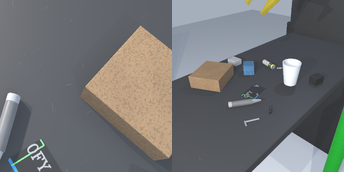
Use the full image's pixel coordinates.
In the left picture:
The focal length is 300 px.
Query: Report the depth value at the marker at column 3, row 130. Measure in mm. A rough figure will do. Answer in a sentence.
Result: It's roughly 385 millimetres from the lens.
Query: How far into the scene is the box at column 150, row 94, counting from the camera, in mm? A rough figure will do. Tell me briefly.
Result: Maybe 399 millimetres.
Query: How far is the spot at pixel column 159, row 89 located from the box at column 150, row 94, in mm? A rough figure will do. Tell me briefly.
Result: 15 millimetres or so.
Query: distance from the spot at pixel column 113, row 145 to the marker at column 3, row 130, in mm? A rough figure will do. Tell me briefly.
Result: Estimated: 153 millimetres.
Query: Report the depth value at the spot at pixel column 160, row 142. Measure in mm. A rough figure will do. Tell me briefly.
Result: Somewhere near 381 millimetres.
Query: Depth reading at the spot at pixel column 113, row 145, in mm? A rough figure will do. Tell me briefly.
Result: Looks like 421 millimetres.
